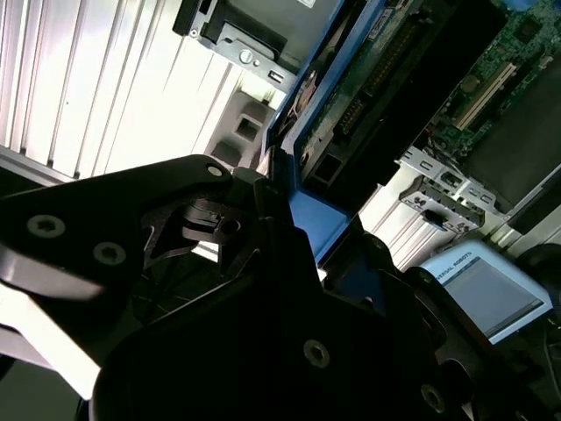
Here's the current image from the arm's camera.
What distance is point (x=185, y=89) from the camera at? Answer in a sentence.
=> It's 44.6 cm away.
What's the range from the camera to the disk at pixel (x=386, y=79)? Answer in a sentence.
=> The camera is 11.5 cm from the disk at pixel (x=386, y=79).
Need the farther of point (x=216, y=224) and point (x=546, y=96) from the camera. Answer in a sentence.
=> I think point (x=546, y=96).
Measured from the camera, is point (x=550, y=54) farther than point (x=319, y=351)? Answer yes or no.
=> yes
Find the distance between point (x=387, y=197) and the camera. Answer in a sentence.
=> That's 51.5 cm.
